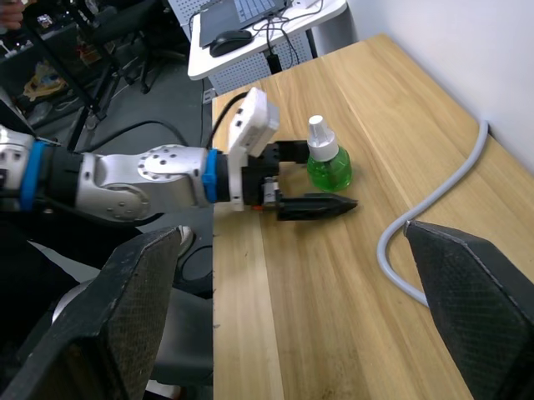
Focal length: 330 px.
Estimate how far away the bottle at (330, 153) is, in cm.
33.9
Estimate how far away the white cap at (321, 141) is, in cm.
31.6
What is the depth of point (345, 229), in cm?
29.9
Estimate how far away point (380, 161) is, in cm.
34.0
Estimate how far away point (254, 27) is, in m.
0.803
